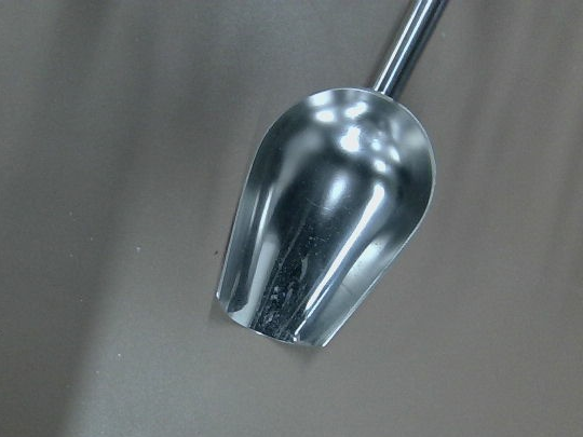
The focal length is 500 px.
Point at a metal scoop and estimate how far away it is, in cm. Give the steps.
Position in the image: (337, 194)
Endpoints: (267, 134), (430, 196)
Apparent size = sqrt((430 - 267)^2 + (196 - 134)^2) = 174 px
Physical size ≈ 9.3 cm
Distance = focal length * physical size / apparent size = 500 * 9.3 / 174 = 26.7 cm
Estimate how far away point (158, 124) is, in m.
0.289
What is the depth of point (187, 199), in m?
0.293
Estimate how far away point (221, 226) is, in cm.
29.8
